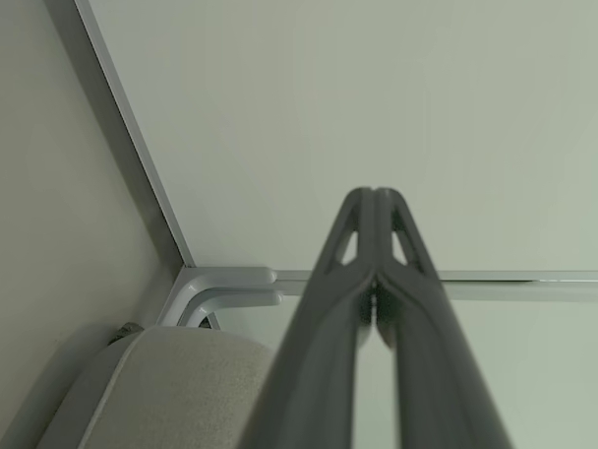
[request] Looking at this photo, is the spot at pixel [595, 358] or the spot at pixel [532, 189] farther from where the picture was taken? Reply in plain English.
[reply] Between the spot at pixel [595, 358] and the spot at pixel [532, 189], the greater distance from the camera belongs to the spot at pixel [595, 358].
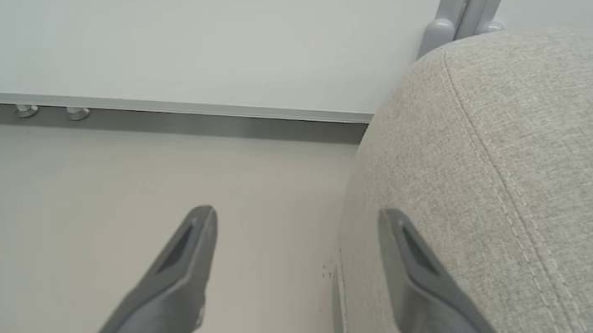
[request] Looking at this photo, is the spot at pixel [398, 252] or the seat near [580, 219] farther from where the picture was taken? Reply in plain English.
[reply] Between the spot at pixel [398, 252] and the seat near [580, 219], the greater distance from the camera belongs to the seat near [580, 219].
